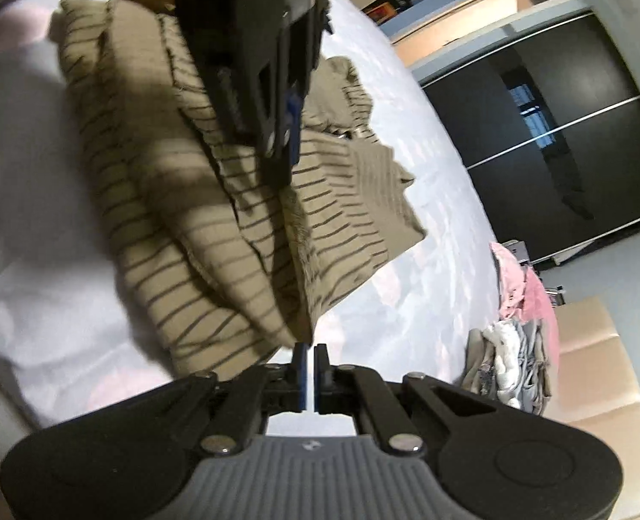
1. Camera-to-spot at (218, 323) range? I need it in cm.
about 17.0 centimetres
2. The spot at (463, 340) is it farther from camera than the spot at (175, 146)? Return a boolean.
true
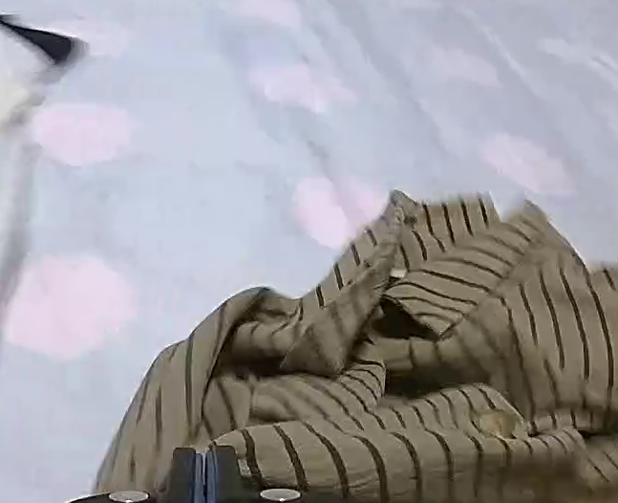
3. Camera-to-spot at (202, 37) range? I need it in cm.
about 56.3 centimetres
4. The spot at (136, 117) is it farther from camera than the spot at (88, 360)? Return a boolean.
true
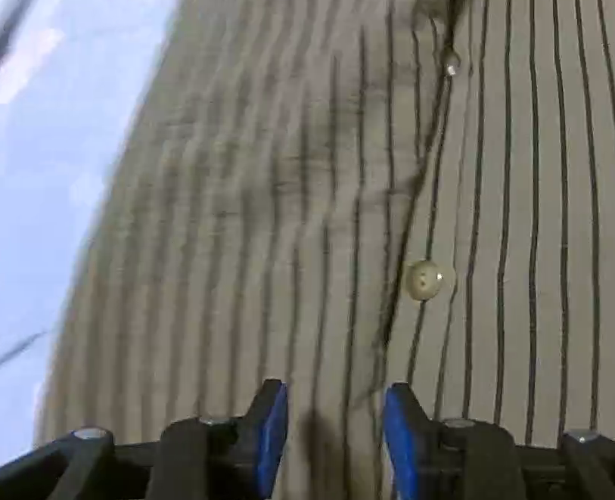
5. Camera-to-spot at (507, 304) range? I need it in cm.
about 18.6 centimetres
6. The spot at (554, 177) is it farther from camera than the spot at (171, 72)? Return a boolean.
false
